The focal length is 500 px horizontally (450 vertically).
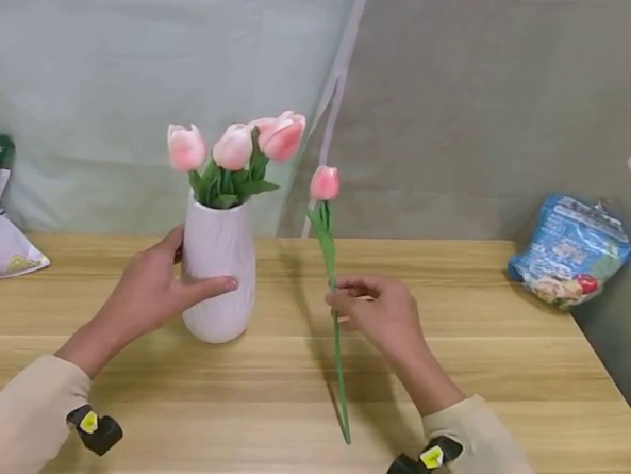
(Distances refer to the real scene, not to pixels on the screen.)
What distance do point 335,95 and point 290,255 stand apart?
0.886 feet

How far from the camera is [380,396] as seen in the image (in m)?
0.618

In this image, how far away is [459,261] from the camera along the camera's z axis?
0.796m

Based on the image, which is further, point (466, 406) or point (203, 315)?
point (203, 315)

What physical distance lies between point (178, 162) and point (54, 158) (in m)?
0.303

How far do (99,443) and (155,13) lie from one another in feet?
1.503

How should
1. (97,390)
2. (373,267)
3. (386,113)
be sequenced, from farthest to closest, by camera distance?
(373,267) → (386,113) → (97,390)

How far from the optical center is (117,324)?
1.433 ft

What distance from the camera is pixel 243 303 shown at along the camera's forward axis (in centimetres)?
56.1

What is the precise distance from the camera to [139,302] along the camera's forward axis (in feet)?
1.477

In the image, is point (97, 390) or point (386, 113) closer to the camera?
point (97, 390)

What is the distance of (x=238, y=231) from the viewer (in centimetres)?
47.5

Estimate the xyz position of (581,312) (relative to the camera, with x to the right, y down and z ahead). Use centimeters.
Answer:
(38.2, 11.8, 79.8)

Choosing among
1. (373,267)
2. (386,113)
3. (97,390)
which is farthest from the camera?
(373,267)

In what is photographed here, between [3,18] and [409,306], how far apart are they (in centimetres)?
54.1

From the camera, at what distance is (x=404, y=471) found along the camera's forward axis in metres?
0.483

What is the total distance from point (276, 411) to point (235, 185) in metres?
0.300

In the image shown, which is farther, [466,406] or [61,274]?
[61,274]

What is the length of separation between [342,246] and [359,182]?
0.118 meters

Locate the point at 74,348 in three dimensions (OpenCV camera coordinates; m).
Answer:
(-0.210, 0.108, 0.425)

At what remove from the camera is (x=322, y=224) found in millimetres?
600

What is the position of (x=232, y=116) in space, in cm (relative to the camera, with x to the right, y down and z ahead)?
(-10.0, -16.1, 59.1)

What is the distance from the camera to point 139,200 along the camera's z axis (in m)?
0.675
